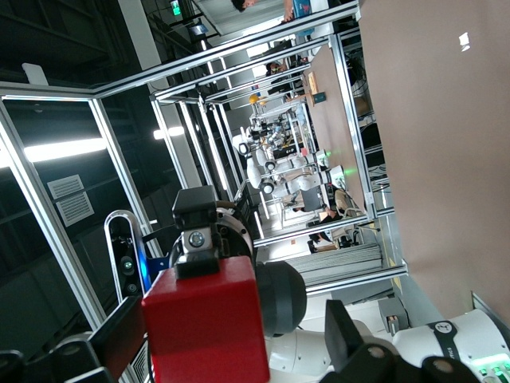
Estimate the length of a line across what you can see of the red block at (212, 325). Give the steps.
Actual span ≈ 4.6 cm
Edge pixels: (148, 335), (260, 318)
Span in pixels = √((260 − 148)² + (335 − 318)²) = 113 px
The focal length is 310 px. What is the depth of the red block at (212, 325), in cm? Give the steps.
Depth = focal length × actual span ÷ span in pixels = 310 × 4.6 ÷ 113 = 12.6 cm
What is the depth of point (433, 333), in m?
0.79
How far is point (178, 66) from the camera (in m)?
1.42
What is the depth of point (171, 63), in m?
1.41
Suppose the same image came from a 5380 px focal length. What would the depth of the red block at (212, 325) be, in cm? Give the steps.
Depth = focal length × actual span ÷ span in pixels = 5380 × 4.6 ÷ 113 = 219.0 cm
